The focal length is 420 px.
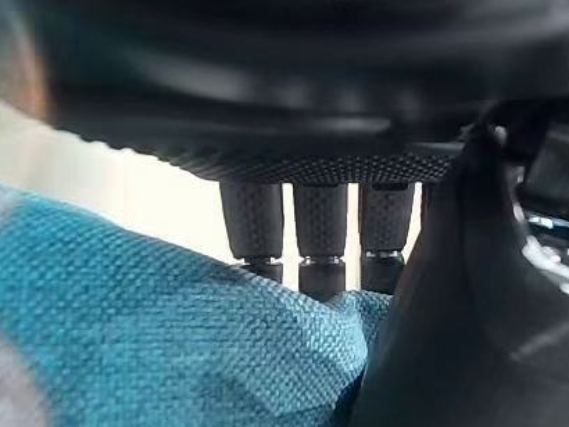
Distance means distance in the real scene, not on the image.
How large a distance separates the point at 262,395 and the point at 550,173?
71 mm

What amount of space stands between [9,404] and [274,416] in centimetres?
5.3

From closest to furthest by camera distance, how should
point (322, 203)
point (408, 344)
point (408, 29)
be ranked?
point (408, 29)
point (408, 344)
point (322, 203)

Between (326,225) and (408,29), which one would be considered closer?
(408,29)

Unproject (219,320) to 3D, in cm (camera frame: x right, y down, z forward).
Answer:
(-1.3, 2.3, 9.3)

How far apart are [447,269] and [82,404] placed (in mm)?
79

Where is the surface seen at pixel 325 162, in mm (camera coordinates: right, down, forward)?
(7, -9, 76)

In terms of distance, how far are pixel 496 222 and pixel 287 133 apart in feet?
0.110

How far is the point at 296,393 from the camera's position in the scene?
0.089 m

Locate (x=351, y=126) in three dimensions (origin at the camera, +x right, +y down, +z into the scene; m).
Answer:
(0.010, -0.013, 0.060)

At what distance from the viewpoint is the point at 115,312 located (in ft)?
0.307

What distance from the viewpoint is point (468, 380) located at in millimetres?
62

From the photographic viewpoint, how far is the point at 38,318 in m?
0.097

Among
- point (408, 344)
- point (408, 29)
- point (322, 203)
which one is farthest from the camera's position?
point (322, 203)

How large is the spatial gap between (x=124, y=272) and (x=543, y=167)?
0.270 ft

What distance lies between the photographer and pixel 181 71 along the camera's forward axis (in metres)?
0.061

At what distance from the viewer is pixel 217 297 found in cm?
9.3

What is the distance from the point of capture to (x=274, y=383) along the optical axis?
0.090m

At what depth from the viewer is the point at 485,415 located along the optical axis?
2.43 inches

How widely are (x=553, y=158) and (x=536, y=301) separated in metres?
0.022

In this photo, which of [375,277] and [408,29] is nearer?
[408,29]

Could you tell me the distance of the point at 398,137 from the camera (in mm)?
65
